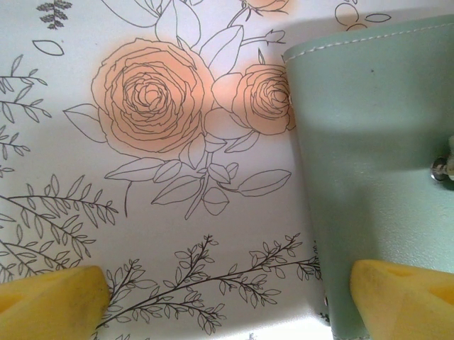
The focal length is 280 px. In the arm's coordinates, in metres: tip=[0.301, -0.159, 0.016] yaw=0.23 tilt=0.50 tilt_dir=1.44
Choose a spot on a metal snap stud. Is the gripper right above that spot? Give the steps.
Metal snap stud: at (441, 170)
Where the gripper would land: (231, 266)
Error right in the image ≈ 0.065 m
Error up in the image ≈ 0.033 m
Image right, in the arm's axes = (cos(yaw), sin(yaw)) = (cos(0.23), sin(0.23)) = (0.974, 0.228)
Image up, in the arm's axes = (-sin(yaw), cos(yaw)) = (-0.228, 0.974)
Move = error right × image right + error up × image up = 0.065 × (0.974, 0.228) + 0.033 × (-0.228, 0.974) = (0.056, 0.047) m
Target = tip + move = (0.301, -0.159) + (0.056, 0.047) = (0.357, -0.112) m
Length of the move = √(0.056² + 0.047²) = 0.073 m
Lined up (within 0.02 m)? 0.073 ≥ 0.02, so no
